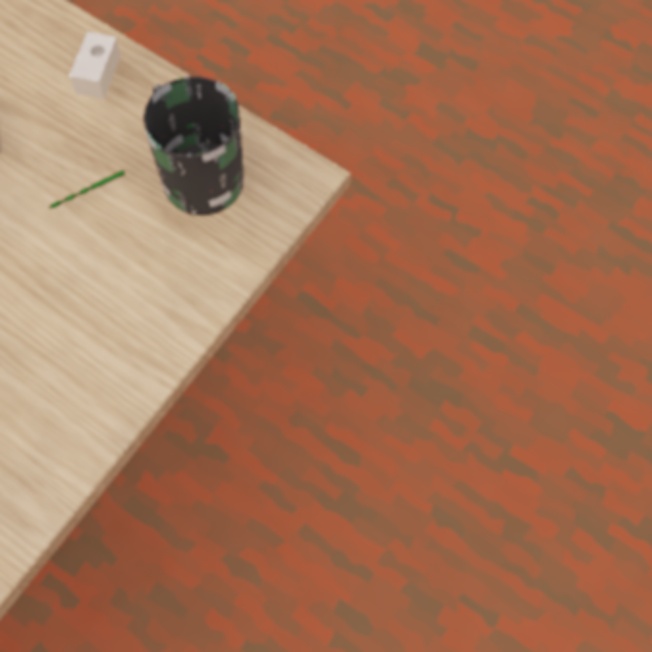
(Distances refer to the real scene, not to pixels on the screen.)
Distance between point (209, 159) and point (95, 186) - 169 mm
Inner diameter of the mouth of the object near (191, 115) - 89 mm
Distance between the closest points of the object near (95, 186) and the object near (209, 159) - 38 mm
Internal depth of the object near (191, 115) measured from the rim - 114 mm
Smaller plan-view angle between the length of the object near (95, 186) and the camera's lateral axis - 31 deg
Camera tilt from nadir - 22 deg
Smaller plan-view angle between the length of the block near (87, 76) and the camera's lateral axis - 78 deg
